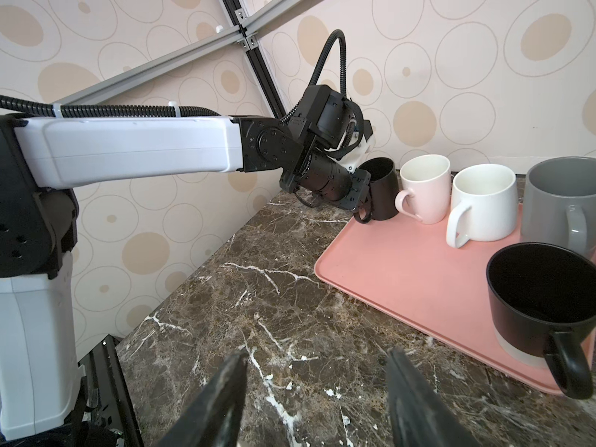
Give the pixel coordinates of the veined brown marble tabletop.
[268, 309]
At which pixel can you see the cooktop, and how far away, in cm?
The camera can't see the cooktop from here.
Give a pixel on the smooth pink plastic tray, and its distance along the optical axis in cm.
[404, 271], 40.9 cm
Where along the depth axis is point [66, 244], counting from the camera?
28.7 cm.
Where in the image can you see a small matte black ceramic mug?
[380, 189]
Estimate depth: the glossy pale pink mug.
40.1 cm.
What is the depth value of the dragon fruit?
This image doesn't seem to have a dragon fruit in it.
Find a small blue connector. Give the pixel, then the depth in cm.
No small blue connector in view, so I can't say.
